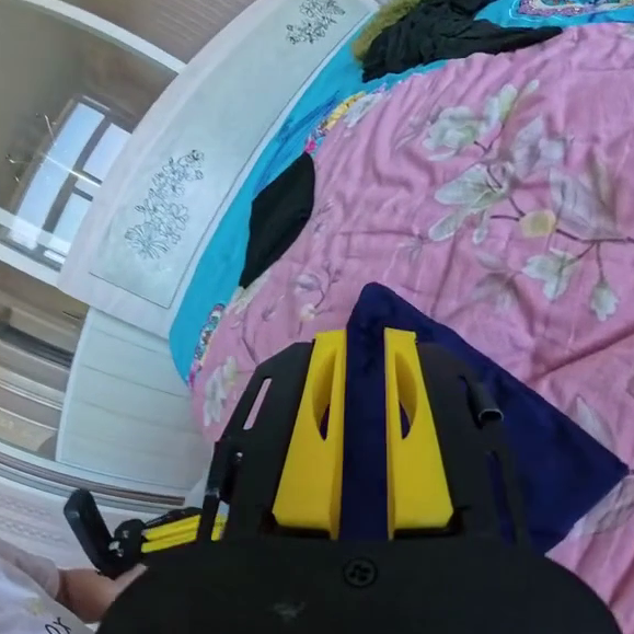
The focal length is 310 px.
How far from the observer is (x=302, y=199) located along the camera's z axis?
57.3 cm

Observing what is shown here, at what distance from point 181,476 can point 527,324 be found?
1.668m

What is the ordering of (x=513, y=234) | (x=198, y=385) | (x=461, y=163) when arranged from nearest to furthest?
1. (x=513, y=234)
2. (x=461, y=163)
3. (x=198, y=385)

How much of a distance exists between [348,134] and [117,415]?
4.561 feet

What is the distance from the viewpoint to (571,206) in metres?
0.184

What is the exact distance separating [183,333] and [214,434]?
0.510 meters

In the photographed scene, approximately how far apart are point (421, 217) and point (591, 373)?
232 millimetres

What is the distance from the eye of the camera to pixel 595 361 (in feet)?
0.463

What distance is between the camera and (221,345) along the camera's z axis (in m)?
0.597

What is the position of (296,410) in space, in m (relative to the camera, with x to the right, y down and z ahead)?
(-0.006, 0.026, 0.084)

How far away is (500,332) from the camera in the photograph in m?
0.201

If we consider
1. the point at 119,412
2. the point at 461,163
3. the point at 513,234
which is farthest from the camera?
the point at 119,412

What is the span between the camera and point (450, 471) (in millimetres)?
61

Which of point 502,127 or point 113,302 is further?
point 113,302

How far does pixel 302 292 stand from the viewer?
0.426 m

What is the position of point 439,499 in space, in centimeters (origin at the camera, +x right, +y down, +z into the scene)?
(2.6, 4.0, 5.6)

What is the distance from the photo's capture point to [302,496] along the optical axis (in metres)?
0.062

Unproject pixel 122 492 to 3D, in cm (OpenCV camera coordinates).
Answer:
(-99.9, 84.4, 123.0)

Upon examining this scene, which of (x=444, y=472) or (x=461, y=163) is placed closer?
(x=444, y=472)

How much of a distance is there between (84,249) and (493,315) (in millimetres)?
1213

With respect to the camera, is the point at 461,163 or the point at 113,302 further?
the point at 113,302

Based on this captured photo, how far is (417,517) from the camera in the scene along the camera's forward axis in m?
0.054
